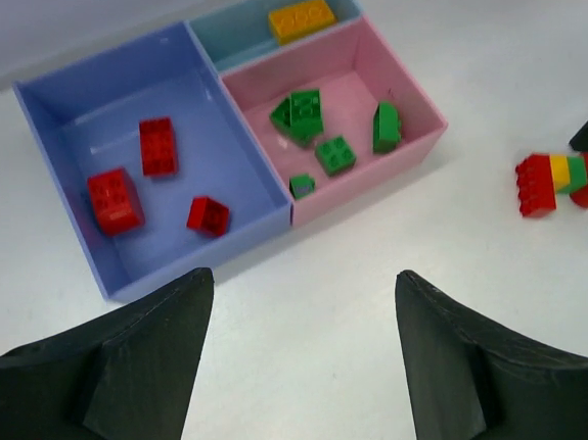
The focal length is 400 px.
the pink tray seen at (351,93) offset from gripper (L/R): right: 4.4cm
the teal tray seen at (233,32) sideways distance from gripper: left: 8.5cm
required lateral move for the blue tray seen at (95,124): left
measured fingertip distance to the yellow brick: 36.7cm
